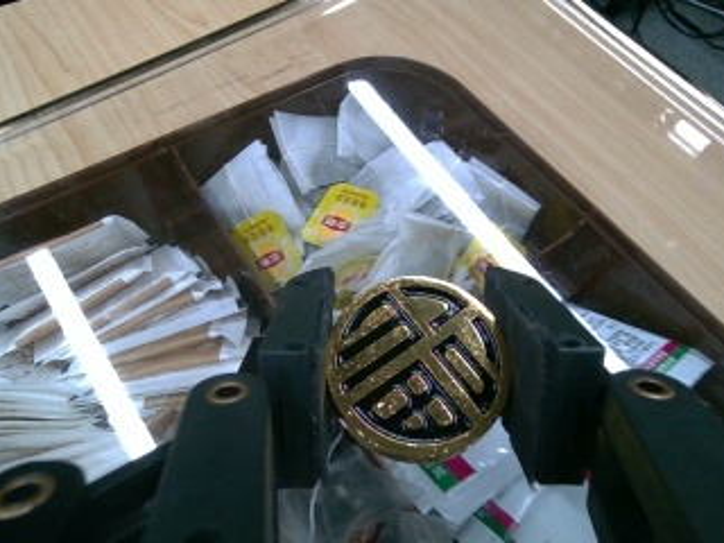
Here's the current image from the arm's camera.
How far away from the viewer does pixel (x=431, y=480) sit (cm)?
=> Approximately 15.7 cm.
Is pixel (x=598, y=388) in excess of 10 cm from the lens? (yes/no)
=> no
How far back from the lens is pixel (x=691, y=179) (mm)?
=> Depth: 292 mm.
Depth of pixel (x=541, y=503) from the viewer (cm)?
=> The depth is 16.3 cm.
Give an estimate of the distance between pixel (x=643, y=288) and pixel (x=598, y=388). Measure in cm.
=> approx 14.2 cm
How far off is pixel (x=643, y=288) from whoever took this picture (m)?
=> It's roughly 0.192 m from the lens.
